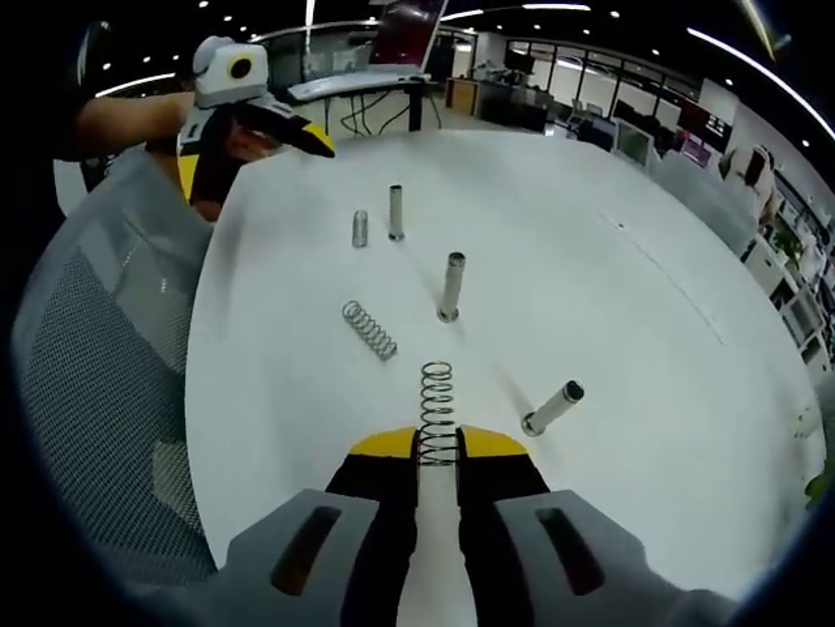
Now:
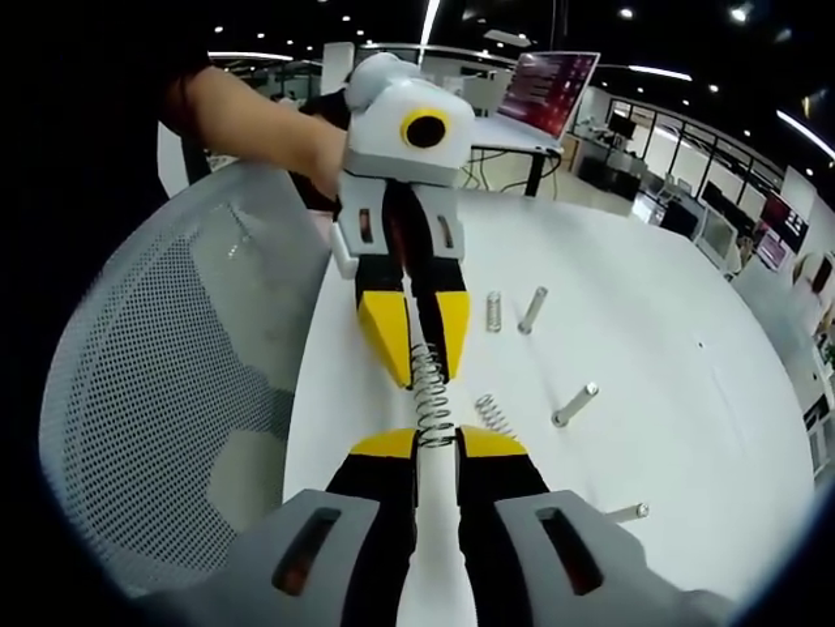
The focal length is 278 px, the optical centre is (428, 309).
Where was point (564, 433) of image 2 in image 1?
[456, 326]
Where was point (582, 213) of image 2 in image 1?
[469, 135]
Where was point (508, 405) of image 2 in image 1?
[383, 310]
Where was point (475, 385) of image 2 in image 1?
[345, 299]
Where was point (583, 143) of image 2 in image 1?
[482, 85]
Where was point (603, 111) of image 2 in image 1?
[500, 53]
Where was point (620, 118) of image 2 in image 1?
[518, 56]
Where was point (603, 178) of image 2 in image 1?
[507, 114]
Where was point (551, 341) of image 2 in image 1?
[429, 242]
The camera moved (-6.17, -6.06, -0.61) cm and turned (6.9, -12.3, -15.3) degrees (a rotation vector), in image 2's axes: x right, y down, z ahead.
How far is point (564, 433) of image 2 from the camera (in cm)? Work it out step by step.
Same point in image 1: (456, 326)
Lens distortion: too large to triangulate
Depth by eye: about 20.8 cm
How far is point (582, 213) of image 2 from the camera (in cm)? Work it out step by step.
Same point in image 1: (469, 135)
Lens distortion: too large to triangulate
Depth by eye: about 61.0 cm
